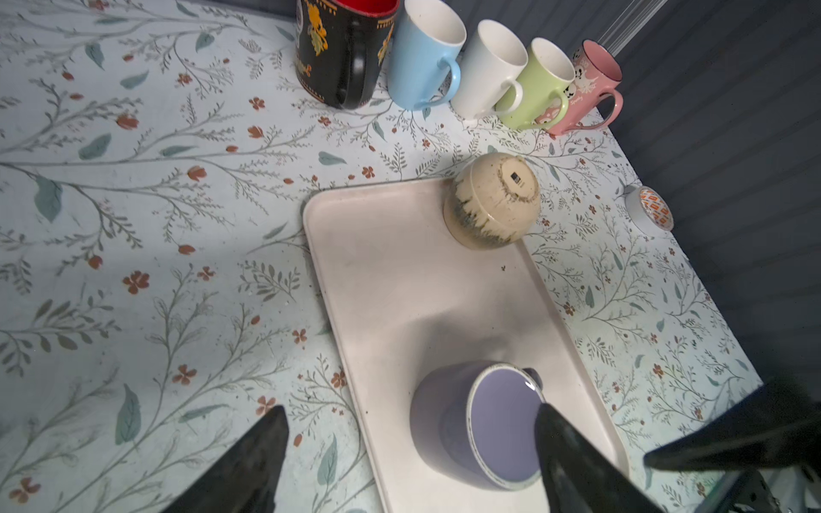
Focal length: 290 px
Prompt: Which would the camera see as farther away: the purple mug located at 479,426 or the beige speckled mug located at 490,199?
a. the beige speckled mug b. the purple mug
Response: a.

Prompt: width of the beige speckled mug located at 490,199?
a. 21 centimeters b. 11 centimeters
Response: b.

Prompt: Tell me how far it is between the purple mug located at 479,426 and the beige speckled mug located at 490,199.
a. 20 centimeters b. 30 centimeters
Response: a.

